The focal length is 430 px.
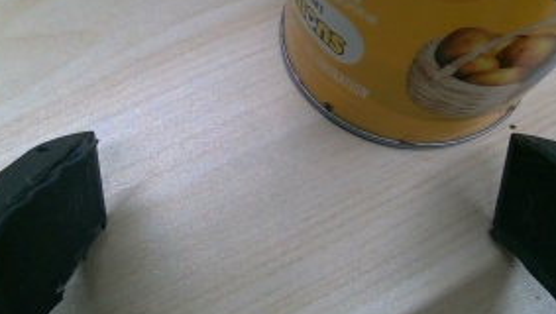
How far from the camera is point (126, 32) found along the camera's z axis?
12.4 centimetres

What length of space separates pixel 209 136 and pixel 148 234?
0.095 ft

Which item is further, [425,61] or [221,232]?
[221,232]

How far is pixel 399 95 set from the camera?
9.3 centimetres

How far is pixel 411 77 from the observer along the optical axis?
86 millimetres

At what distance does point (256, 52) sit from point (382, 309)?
0.247 ft

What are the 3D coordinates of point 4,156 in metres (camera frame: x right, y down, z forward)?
(-0.071, 0.000, 0.107)

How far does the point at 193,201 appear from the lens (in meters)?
0.105

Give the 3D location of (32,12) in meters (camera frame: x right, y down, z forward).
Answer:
(-0.076, -0.044, 0.126)

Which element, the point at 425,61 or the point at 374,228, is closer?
the point at 425,61

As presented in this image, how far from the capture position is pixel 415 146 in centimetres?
11.1

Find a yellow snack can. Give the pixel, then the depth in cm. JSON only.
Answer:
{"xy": [454, 4], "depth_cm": 6.7}

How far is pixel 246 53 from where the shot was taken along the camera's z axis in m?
0.122

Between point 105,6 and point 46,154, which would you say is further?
point 105,6

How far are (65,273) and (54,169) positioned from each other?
18 mm

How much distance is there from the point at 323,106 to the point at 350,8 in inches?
1.45

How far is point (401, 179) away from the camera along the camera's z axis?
0.359 ft

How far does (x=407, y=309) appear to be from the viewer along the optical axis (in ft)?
0.320
